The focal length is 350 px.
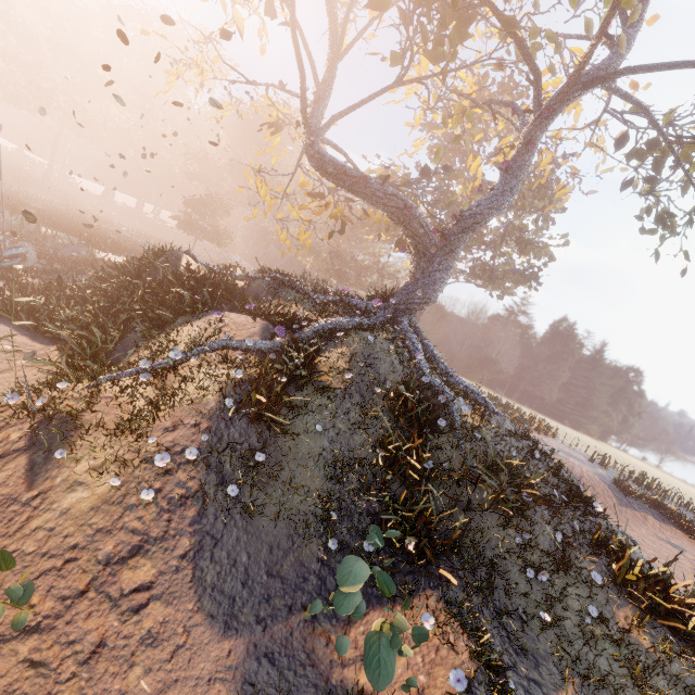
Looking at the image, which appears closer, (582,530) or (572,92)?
(582,530)

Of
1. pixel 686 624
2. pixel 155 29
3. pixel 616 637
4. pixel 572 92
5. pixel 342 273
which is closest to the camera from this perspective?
pixel 616 637

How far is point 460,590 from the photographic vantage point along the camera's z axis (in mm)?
7129

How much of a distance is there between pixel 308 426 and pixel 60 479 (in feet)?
16.2

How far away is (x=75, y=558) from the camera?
17.8 feet

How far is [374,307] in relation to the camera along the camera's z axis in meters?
15.3

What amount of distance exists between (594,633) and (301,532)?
666 centimetres

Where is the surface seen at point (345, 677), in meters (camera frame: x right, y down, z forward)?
(-0.03, 5.37, 5.66)

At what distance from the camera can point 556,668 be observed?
670 cm

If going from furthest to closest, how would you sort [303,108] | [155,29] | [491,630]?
[155,29], [303,108], [491,630]

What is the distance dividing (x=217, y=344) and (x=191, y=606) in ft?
19.7

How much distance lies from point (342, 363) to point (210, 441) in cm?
491

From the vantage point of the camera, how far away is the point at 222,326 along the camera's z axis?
11086 millimetres

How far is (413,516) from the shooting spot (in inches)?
296

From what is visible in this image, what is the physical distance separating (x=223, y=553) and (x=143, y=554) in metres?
1.32

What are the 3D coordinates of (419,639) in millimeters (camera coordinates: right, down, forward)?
(770, 3109, 3705)

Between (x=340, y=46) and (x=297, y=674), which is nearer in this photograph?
(x=297, y=674)

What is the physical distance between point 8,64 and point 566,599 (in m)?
77.5

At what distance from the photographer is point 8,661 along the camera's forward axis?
4383 millimetres

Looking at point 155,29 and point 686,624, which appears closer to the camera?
point 686,624

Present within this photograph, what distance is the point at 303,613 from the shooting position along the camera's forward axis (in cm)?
635

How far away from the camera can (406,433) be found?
32.4 feet

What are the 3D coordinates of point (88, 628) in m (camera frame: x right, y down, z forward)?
(-3.64, 3.94, 4.88)
